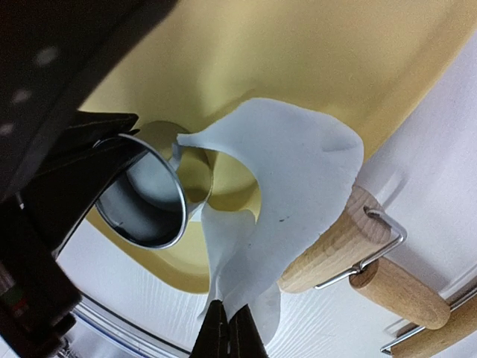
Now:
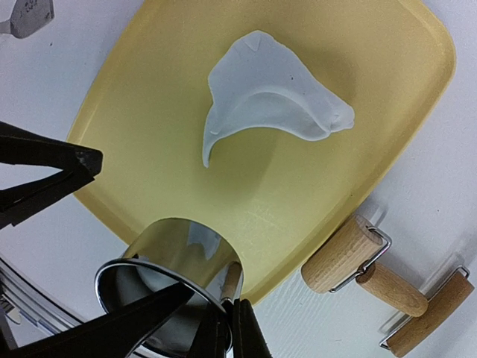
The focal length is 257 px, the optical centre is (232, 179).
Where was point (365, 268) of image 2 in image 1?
[363, 266]
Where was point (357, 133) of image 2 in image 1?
[353, 50]
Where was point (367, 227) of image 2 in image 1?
[366, 210]
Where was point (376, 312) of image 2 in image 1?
[382, 311]
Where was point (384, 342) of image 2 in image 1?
[387, 348]
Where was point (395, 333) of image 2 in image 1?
[402, 340]
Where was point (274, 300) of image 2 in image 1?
hidden
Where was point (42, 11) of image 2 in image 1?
out of view
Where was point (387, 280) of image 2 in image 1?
[394, 287]
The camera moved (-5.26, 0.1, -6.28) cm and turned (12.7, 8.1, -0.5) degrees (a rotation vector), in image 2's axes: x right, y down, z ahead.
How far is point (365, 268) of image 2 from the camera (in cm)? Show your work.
Same point in image 1: (363, 266)
Lens distortion: too large to triangulate
Depth ≈ 17.2 cm
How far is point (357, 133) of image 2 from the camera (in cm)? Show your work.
Same point in image 1: (353, 50)
Lens distortion: too large to triangulate
Depth ≈ 16.8 cm
